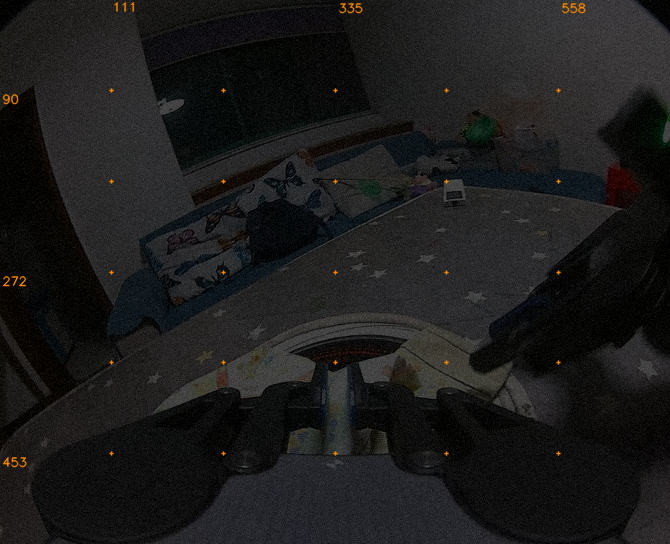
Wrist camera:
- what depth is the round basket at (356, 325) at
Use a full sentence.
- The round basket at (356, 325) is at a depth of 0.34 m.
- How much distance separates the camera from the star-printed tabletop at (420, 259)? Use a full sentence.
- The distance between the camera and the star-printed tabletop at (420, 259) comes out to 0.43 m.
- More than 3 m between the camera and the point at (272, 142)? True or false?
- False
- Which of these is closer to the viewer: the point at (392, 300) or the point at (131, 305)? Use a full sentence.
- Looking at the point at (392, 300) and the point at (131, 305), the camera sits closer to the point at (392, 300).
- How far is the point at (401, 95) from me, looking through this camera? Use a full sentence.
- The camera is separated from the point at (401, 95) by 2.57 m.
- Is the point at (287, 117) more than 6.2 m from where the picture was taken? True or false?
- False
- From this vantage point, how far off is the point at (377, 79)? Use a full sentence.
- Along the camera's viewing axis, the point at (377, 79) is 2.68 m out.
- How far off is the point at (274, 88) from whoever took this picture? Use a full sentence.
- Looking through the camera, the point at (274, 88) is about 2.46 m away.
